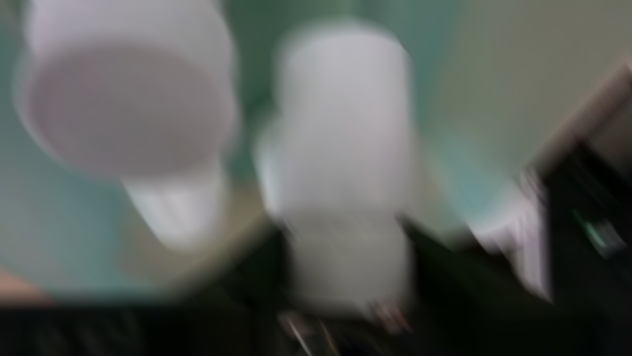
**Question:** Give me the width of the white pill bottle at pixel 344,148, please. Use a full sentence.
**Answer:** The width of the white pill bottle at pixel 344,148 is 0.040 m.

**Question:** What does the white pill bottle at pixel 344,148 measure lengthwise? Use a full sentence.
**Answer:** Lengthwise, the white pill bottle at pixel 344,148 comes in at around 0.076 m.

